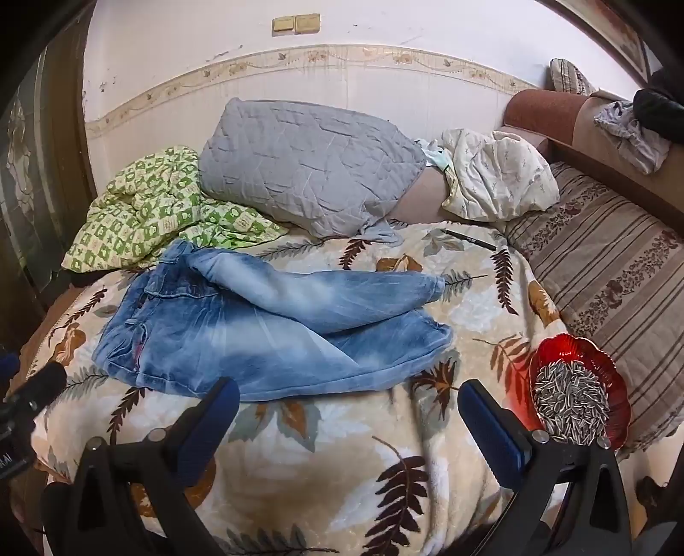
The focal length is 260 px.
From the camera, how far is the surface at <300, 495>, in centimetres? Roughly 20.4 centimetres from the viewpoint.
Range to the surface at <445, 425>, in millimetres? The camera is 249 millimetres from the surface at <445, 425>.
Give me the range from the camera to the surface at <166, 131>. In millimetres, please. 725 millimetres from the camera.
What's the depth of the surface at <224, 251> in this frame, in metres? Somewhere near 0.418 metres.
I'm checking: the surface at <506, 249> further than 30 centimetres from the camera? Yes.
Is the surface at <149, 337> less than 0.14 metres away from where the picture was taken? No.
